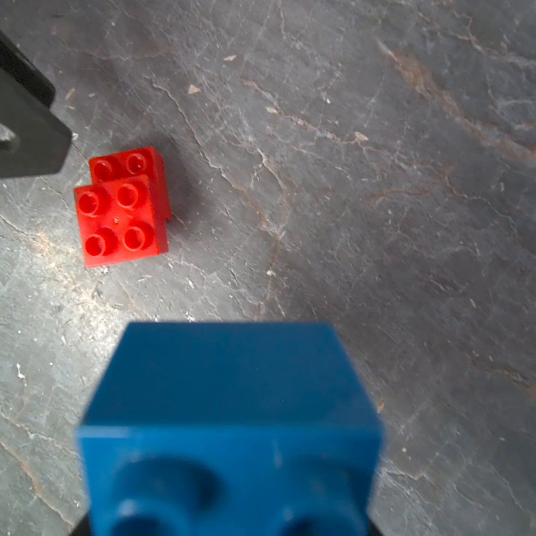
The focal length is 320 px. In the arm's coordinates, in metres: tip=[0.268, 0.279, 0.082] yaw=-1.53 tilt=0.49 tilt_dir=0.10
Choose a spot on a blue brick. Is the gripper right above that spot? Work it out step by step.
Blue brick: at (285, 431)
Going straight down, the gripper lands at: (229, 353)
Error right in the picture ≈ 0.011 m
Error up in the picture ≈ 0.022 m (measured in the arm's xy plane; from this camera angle, the point appears below the landing spot)
Picture right, in the arm's axes = (cos(yaw), sin(yaw)) = (cos(-1.53), sin(-1.53)) = (0.041, -0.999)
Picture up, in the arm's axes = (-sin(yaw), cos(yaw)) = (0.999, 0.041)
Move = error right × picture right + error up × picture up = 0.011 × (0.041, -0.999) + 0.022 × (0.999, 0.041) = (0.022, -0.010) m
Target = tip + move = (0.268, 0.279) + (0.022, -0.010) = (0.290, 0.269) m
Distance to move = √(0.022² + (-0.010)²) = 0.024 m
Lined up (within 0.02 m)? 0.024 ≥ 0.02, so no
